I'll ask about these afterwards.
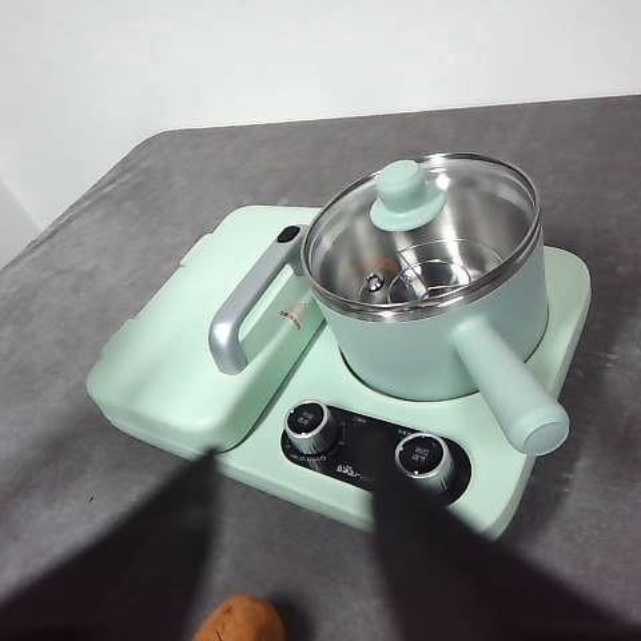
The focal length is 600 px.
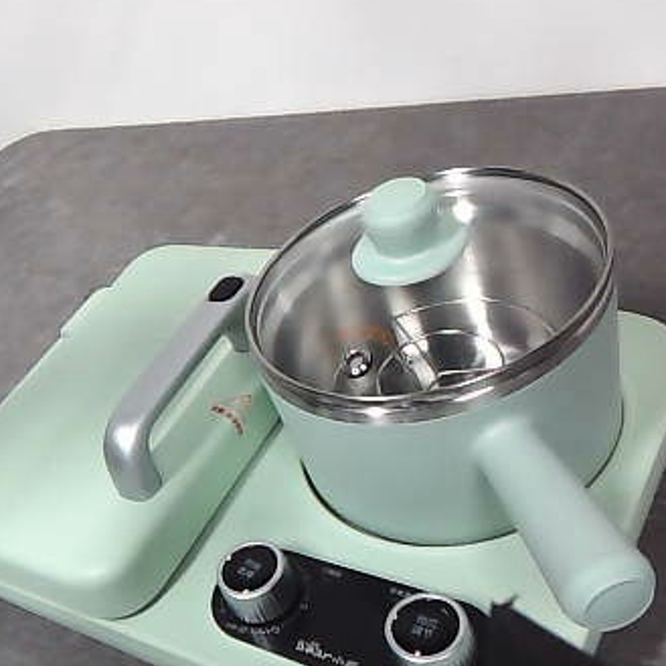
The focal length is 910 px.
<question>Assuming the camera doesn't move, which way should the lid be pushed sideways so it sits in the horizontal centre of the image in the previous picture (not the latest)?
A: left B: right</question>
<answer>A</answer>
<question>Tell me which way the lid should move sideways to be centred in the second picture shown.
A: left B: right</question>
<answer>A</answer>
